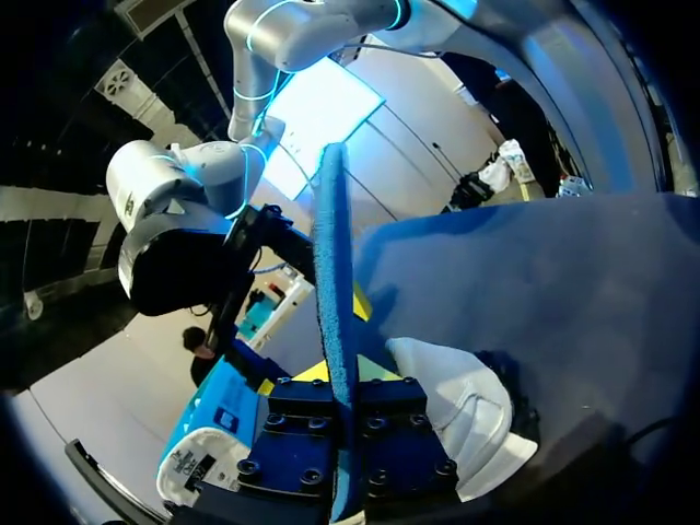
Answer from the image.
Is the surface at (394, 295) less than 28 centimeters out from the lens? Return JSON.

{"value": false}

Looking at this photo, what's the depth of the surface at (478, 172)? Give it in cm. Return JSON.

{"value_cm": 187.4}

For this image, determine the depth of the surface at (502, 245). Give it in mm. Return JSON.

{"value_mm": 249}

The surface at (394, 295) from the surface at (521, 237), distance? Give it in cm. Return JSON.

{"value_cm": 23.2}

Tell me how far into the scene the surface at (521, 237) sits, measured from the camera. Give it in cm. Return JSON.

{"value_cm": 22.7}

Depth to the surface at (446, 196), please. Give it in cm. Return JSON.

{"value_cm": 215.8}

